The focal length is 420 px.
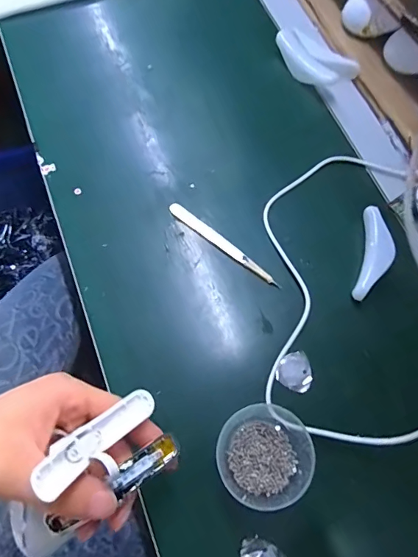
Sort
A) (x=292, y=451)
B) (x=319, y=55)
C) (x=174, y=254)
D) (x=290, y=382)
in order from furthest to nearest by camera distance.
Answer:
(x=319, y=55)
(x=174, y=254)
(x=290, y=382)
(x=292, y=451)

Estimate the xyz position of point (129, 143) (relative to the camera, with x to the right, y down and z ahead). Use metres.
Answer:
(-0.081, -0.137, 0.431)

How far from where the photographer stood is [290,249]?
0.392m

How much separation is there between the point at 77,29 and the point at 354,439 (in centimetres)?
51.0

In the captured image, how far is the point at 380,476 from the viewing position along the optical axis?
0.400m

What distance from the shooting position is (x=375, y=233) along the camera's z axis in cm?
37.8

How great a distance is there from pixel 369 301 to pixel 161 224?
7.88 inches

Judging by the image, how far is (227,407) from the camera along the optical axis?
335mm

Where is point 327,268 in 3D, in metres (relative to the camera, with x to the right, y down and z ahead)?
(0.108, -0.009, 0.386)

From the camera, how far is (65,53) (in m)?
0.473

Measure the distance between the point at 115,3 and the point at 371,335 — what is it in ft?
1.531

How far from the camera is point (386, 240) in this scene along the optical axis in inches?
14.73

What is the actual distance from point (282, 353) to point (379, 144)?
23.9 cm

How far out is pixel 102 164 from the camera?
0.426 metres

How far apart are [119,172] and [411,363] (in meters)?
0.320

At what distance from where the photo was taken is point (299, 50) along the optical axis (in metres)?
0.440

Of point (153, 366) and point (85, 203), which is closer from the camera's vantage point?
point (153, 366)

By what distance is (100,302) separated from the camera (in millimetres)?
376

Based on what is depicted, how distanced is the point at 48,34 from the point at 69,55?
4.1cm

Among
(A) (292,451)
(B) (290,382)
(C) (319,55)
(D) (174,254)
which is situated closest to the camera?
(A) (292,451)

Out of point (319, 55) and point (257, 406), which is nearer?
point (257, 406)

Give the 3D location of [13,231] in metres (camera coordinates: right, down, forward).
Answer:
(-0.481, -0.116, 1.046)
